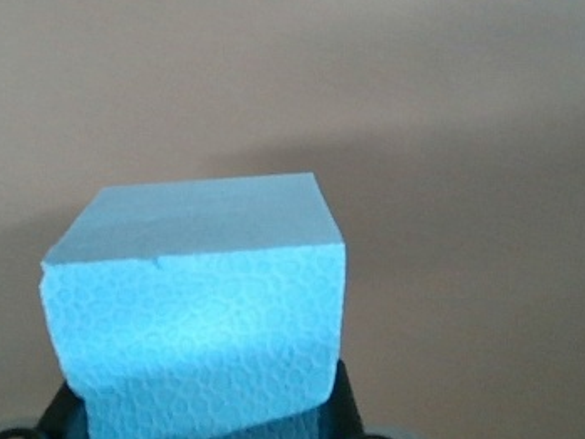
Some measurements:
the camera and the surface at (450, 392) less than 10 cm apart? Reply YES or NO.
NO.
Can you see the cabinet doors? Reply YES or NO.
NO.
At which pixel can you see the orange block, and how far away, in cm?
Not found.
